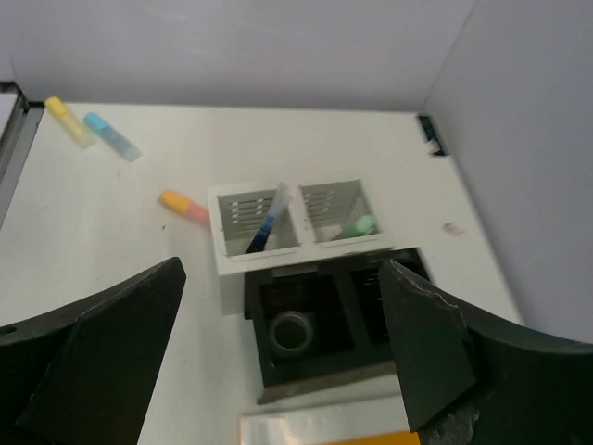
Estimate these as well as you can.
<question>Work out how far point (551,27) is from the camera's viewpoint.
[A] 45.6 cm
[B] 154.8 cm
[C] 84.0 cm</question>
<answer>A</answer>
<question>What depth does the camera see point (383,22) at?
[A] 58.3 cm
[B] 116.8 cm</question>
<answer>A</answer>
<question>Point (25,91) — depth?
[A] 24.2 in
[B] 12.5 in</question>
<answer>A</answer>
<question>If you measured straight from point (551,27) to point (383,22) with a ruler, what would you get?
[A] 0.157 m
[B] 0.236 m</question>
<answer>B</answer>
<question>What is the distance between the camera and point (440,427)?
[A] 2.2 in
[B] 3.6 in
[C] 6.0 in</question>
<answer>B</answer>
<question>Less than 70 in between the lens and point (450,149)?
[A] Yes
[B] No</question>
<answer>A</answer>
